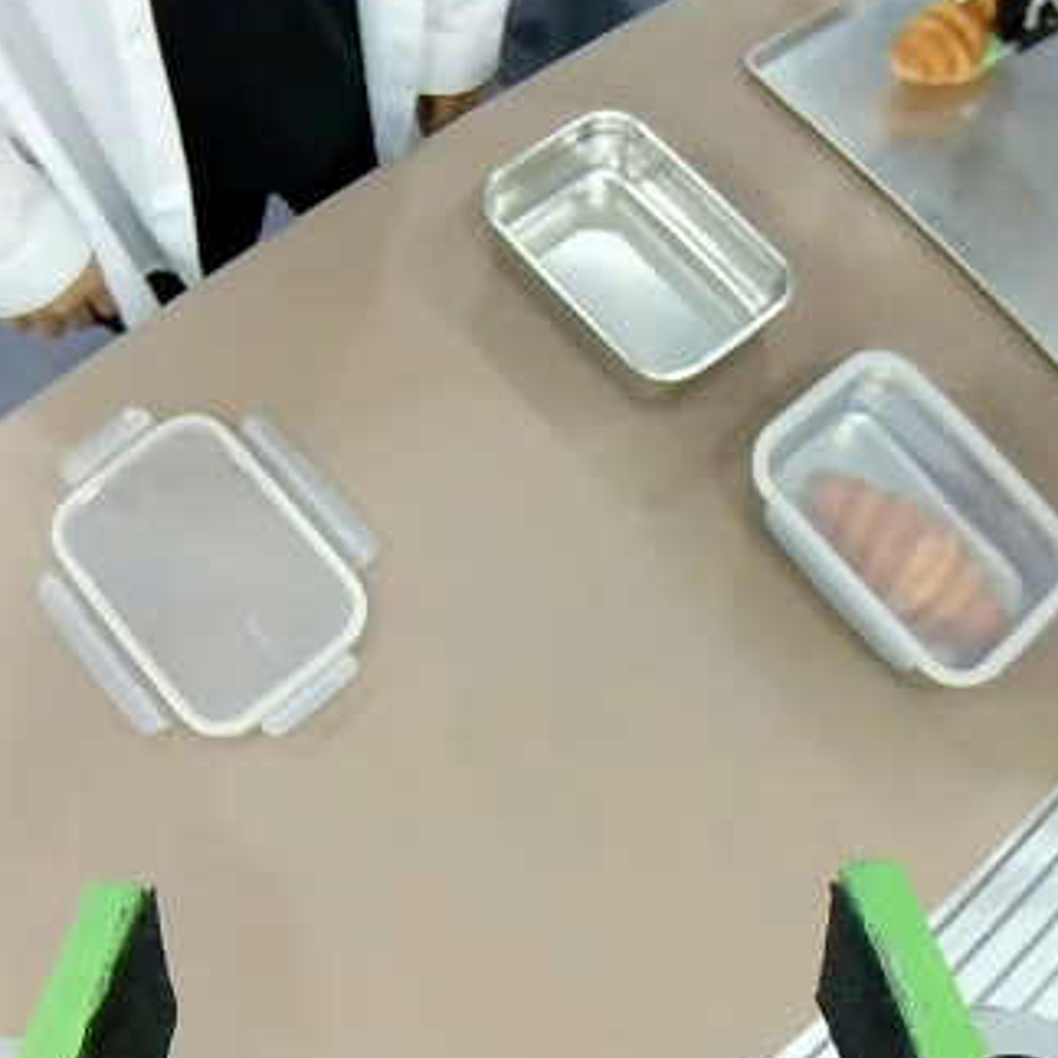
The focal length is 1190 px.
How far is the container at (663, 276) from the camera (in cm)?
77.5
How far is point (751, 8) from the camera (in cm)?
84.3
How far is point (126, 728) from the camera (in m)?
0.666
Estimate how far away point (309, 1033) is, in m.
0.616
